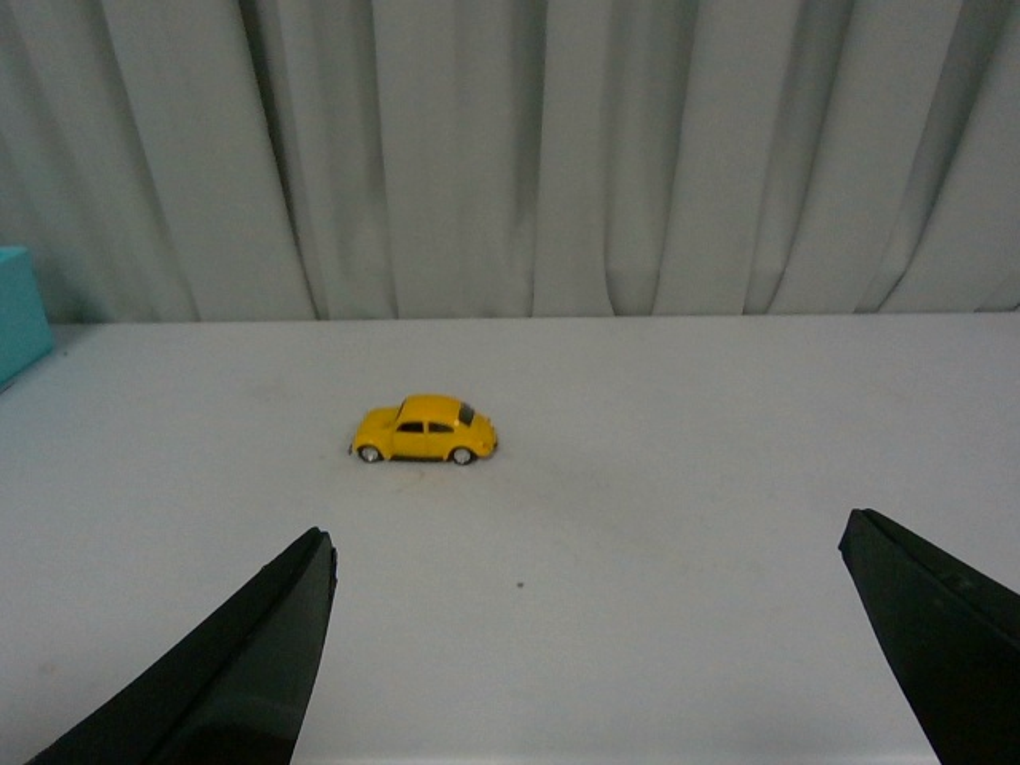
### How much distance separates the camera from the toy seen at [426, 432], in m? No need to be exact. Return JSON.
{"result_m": 0.48}

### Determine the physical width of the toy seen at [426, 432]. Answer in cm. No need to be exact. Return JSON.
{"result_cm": 5}

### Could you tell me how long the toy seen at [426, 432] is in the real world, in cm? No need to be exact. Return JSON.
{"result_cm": 11}

